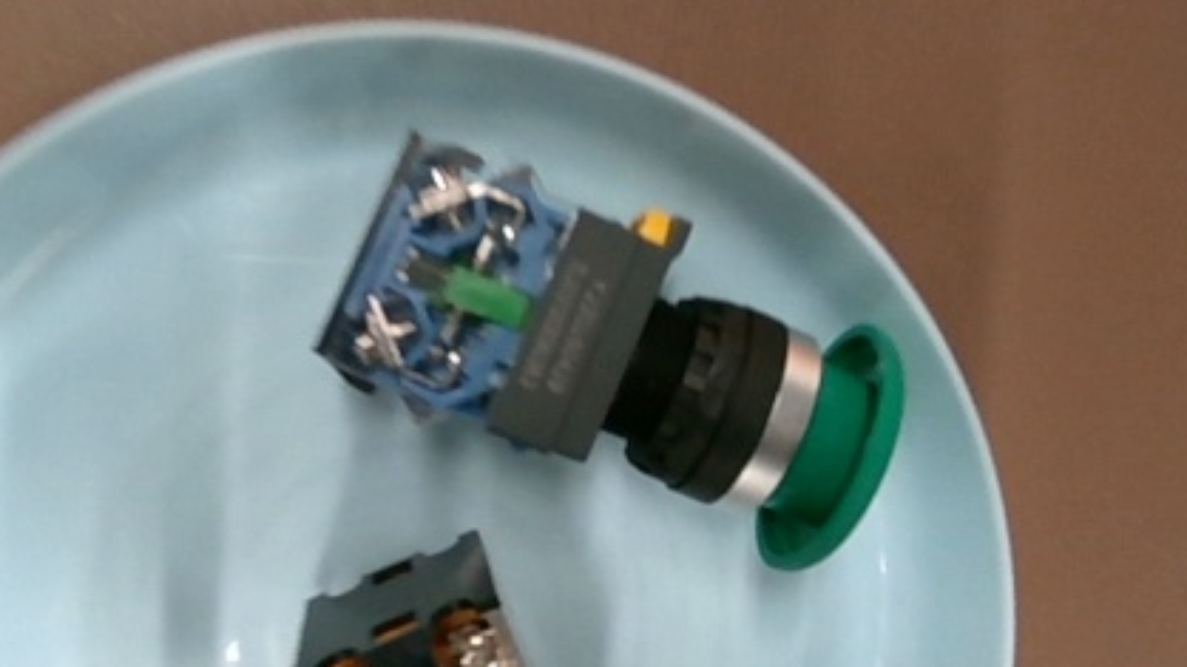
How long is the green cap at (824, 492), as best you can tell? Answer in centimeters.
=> 3.6 cm
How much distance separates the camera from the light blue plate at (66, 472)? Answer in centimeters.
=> 16.6 cm
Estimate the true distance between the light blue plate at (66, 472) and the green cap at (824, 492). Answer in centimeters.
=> 11.2 cm
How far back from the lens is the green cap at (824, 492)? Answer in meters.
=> 0.154 m
